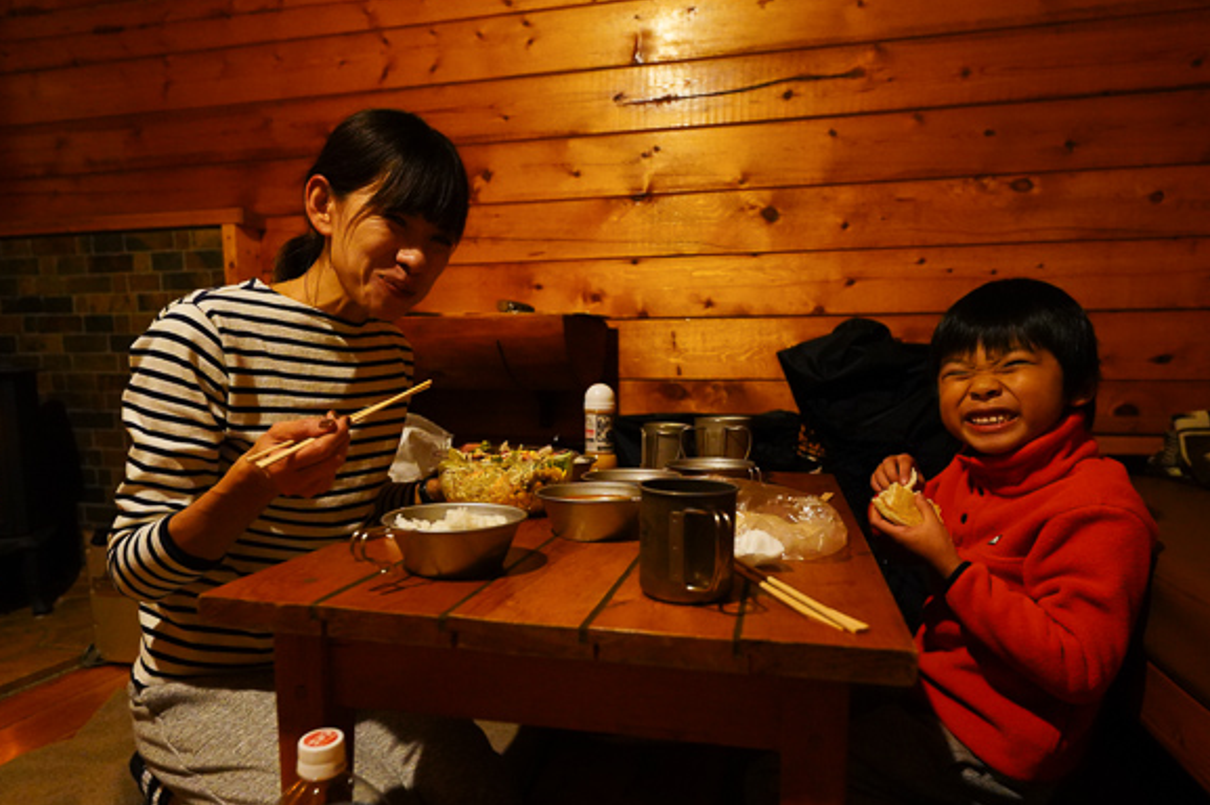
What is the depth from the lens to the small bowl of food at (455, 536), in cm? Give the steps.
Edge pixels: (381, 519), (525, 519)
True size parallel to the image plane ~ 17.6 cm
Apparent size = 525 - 381 = 144 px
Focal length ~ 700 px
Depth = focal length * true size / apparent size = 700 * 17.6 / 144 = 85.6 cm
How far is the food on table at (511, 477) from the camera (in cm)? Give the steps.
Edge pixels: (439, 466), (572, 478)
True size parallel to the image plane ~ 24.2 cm
Apparent size = sqrt((572 - 439)**2 + (478 - 466)**2) = 134 px
Depth = focal length * true size / apparent size = 700 * 24.2 / 134 = 126.4 cm
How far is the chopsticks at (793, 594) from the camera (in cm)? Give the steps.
Edge pixels: (735, 566), (863, 631)
True size parallel to the image plane ~ 15.5 cm
Apparent size = sqrt((863 - 735)**2 + (631 - 566)**2) = 144 px
Depth = focal length * true size / apparent size = 700 * 15.5 / 144 = 75.3 cm
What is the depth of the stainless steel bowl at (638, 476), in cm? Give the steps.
Edge pixels: (583, 476), (681, 476)
True size parallel to the image plane ~ 18.0 cm
Apparent size = 681 - 583 = 98 px
Depth = focal length * true size / apparent size = 700 * 18.0 / 98 = 128.6 cm
